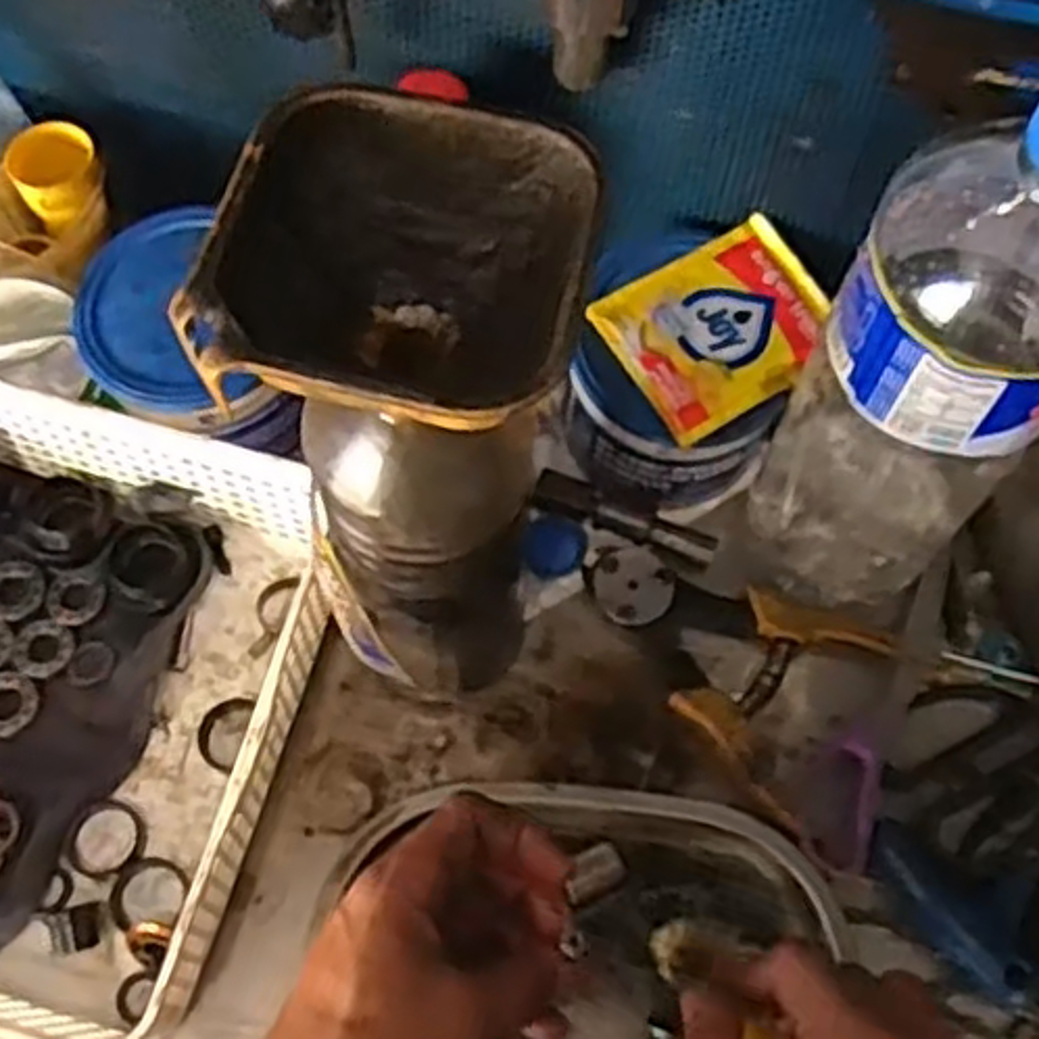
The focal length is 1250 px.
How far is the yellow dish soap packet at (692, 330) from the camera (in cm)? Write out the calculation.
Opposite edges: (631, 381), (812, 275)
Real size ≈ 9.3 cm
Size in pixels = √((812 - 631)² + (381 - 275)²) = 210 px
Depth = focal length × real size / size in pixels = 1250 × 9.3 / 210 = 55.4 cm
